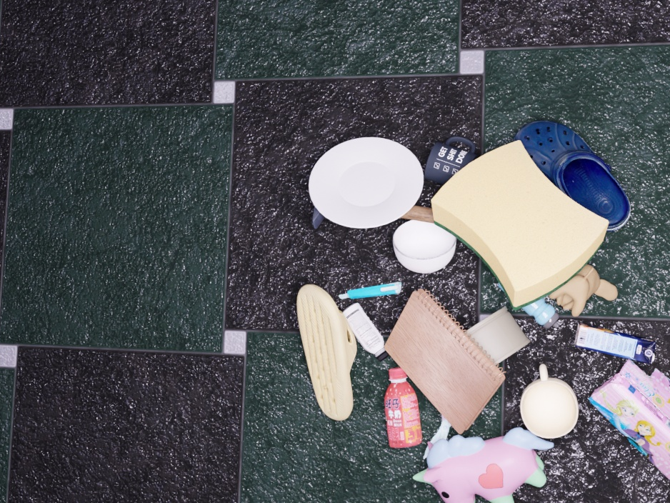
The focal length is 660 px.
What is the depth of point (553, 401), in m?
1.080
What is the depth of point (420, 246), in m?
1.155
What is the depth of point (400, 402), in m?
1.156
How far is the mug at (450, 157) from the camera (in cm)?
120.4
